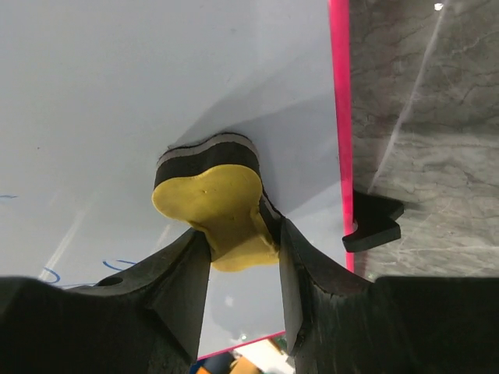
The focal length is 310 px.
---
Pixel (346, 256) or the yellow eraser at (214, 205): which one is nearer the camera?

the yellow eraser at (214, 205)

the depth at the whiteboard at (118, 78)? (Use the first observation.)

0.096 metres

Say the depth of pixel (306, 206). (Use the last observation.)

0.157 metres

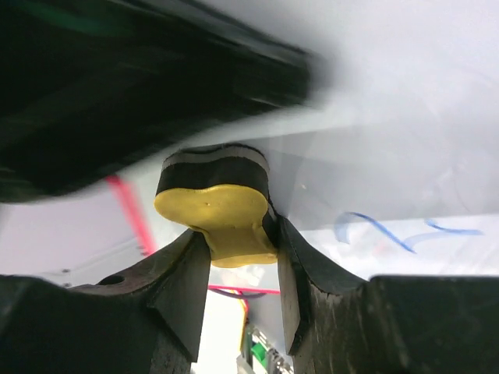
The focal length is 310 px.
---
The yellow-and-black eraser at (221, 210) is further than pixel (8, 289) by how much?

0.078 metres

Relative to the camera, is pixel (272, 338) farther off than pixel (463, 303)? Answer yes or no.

yes

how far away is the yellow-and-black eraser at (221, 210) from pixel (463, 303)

0.087 metres

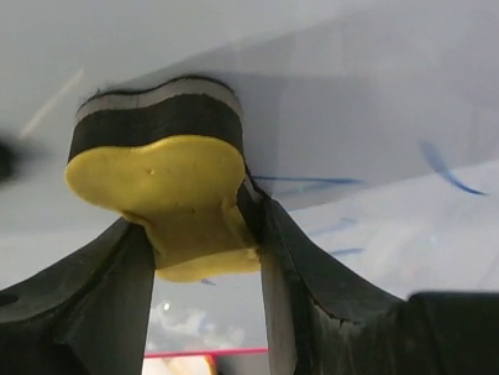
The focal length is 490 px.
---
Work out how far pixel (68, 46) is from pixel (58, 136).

0.031 metres

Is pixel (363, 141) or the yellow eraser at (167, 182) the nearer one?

the yellow eraser at (167, 182)

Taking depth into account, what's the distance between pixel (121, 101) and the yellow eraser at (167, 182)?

0.021 metres

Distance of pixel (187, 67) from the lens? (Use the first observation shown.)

0.096 metres

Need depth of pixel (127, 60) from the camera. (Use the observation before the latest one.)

0.066 metres

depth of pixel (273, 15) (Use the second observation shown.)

0.071 metres

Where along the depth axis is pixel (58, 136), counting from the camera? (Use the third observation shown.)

0.122 metres

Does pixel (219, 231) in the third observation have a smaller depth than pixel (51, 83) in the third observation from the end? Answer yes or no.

no

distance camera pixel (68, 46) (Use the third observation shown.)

0.098 metres

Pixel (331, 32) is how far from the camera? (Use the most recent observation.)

0.103 metres

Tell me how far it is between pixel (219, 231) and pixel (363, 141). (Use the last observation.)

0.047 metres

